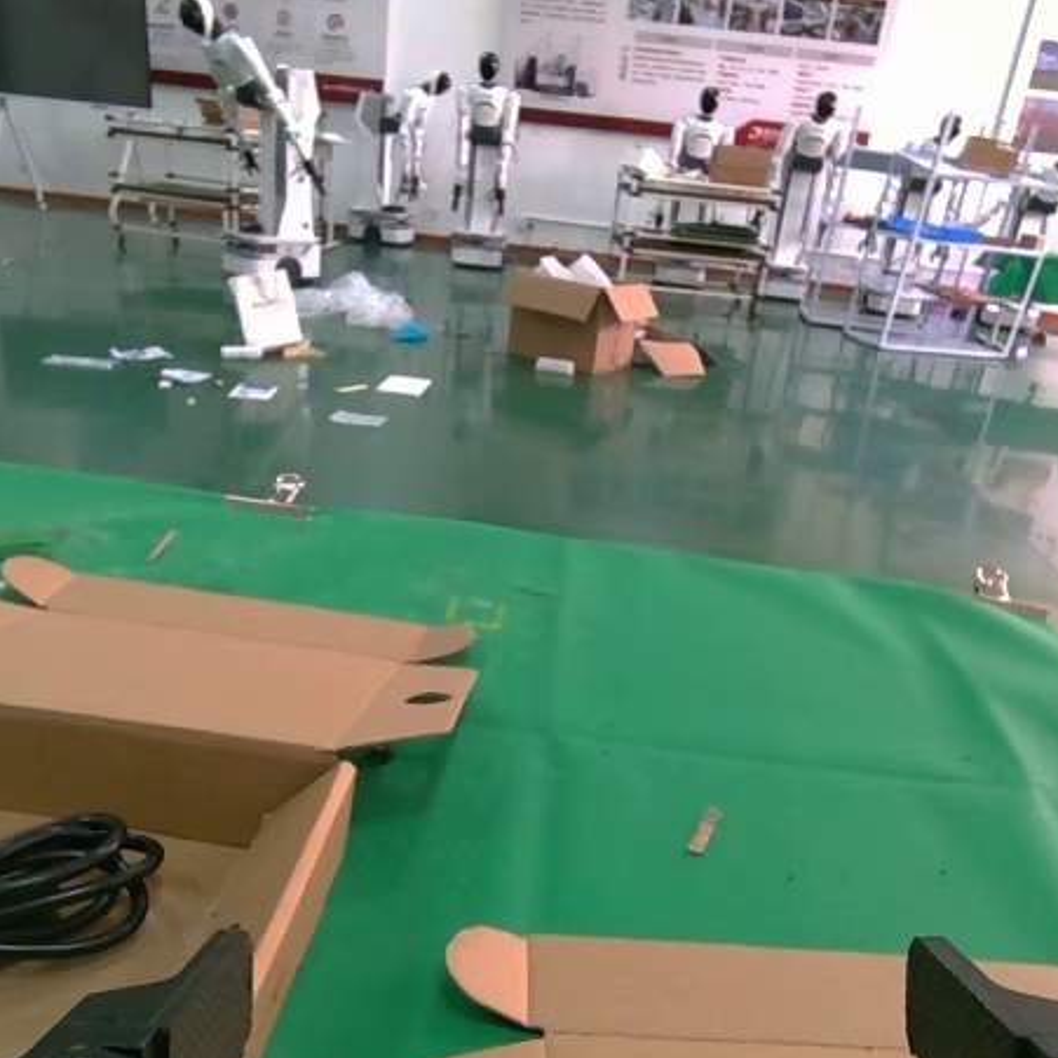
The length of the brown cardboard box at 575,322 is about 1.9 ft.
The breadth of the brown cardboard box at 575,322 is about 1.1 ft.
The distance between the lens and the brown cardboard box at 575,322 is 13.4 ft.
